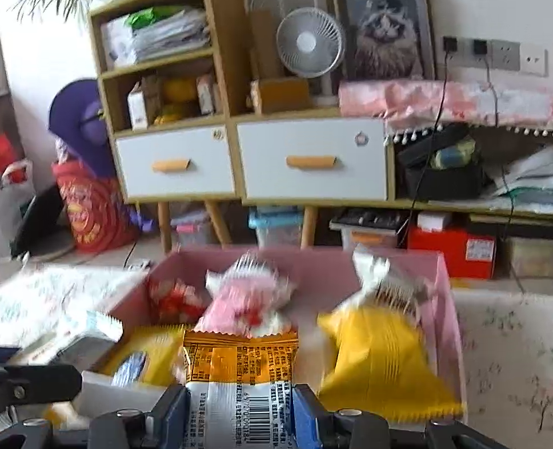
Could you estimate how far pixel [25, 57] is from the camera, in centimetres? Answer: Estimated at 148.8 centimetres.
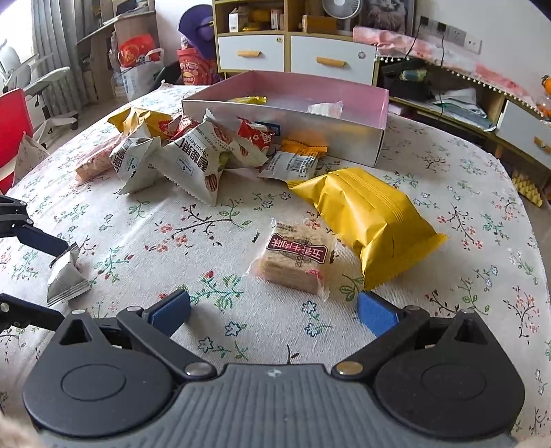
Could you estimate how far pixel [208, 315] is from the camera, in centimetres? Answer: Estimated at 14.4 centimetres.
